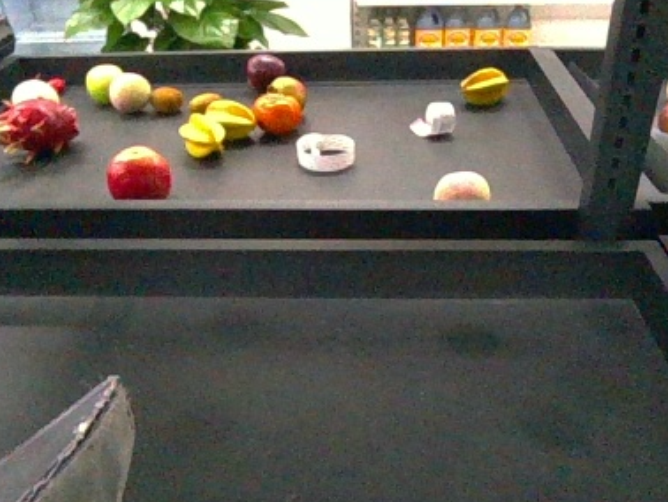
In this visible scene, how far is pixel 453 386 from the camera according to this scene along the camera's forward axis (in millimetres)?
721

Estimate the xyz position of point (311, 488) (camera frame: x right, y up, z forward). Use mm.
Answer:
(-19, -208, 620)

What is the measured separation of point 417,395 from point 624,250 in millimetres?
311

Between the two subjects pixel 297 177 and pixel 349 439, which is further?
pixel 297 177

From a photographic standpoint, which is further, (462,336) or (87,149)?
(87,149)

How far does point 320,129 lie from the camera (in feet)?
4.390

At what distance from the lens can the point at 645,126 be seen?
2.510 feet

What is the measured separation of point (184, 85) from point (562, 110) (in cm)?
84.0

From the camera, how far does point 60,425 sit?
8.4 cm

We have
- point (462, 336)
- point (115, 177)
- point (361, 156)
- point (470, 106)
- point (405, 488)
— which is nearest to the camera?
point (405, 488)

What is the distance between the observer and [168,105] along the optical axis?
4.745 ft

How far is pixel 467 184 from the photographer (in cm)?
101.4

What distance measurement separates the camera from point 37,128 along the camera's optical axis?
1.234 metres

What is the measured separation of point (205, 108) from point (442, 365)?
83.3 centimetres

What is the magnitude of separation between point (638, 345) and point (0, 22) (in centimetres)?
152.0

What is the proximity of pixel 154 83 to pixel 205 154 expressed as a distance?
488mm

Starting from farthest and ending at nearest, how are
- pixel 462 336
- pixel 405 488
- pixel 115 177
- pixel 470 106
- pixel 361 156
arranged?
pixel 470 106 > pixel 361 156 > pixel 115 177 > pixel 462 336 > pixel 405 488

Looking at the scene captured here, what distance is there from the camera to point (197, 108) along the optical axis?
1.381 m

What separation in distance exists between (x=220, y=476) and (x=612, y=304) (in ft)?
1.594

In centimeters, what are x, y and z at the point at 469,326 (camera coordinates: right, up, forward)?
(15.4, -8.5, 80.0)

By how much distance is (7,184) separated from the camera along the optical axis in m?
1.178

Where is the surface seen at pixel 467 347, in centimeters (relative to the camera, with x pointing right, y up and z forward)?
(14.6, -10.5, 76.8)

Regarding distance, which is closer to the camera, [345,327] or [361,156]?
[345,327]
